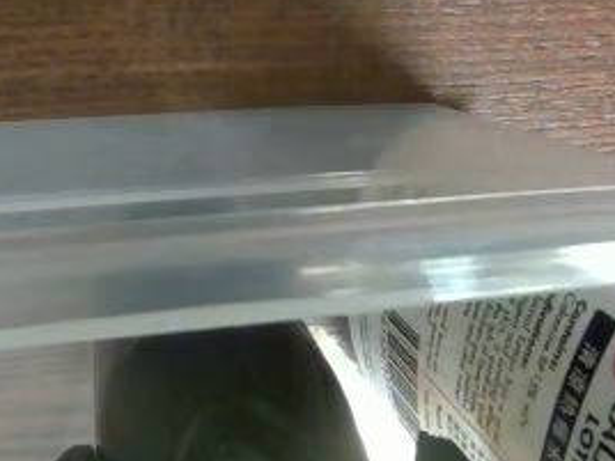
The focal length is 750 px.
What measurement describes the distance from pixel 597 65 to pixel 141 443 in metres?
0.128

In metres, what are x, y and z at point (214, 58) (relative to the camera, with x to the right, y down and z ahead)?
(-0.018, -0.033, 0.143)

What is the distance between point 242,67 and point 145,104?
2.0 centimetres

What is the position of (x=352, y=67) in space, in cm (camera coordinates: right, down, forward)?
(0.9, -3.3, 15.2)

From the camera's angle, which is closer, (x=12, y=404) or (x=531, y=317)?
(x=531, y=317)

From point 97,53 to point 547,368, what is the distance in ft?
0.311

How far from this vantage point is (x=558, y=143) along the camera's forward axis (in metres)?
0.167

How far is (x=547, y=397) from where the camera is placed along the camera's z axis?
0.094 m

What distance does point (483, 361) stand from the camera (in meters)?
0.107

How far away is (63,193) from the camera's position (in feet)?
0.458

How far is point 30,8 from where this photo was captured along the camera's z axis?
0.428ft

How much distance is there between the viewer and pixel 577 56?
0.165m

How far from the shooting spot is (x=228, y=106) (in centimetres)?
14.7

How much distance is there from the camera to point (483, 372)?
10.7 cm

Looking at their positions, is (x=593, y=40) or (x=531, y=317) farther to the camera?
(x=593, y=40)

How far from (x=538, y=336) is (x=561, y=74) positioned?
3.40 inches

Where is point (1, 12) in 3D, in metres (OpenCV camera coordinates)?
(-0.056, -0.040, 0.129)

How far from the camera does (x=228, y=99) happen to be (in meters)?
0.147
